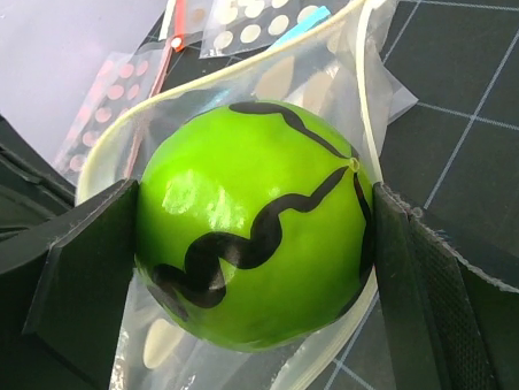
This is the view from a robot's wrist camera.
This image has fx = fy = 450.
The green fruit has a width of 6.9 cm.
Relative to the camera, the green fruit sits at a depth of 11.6 cm.
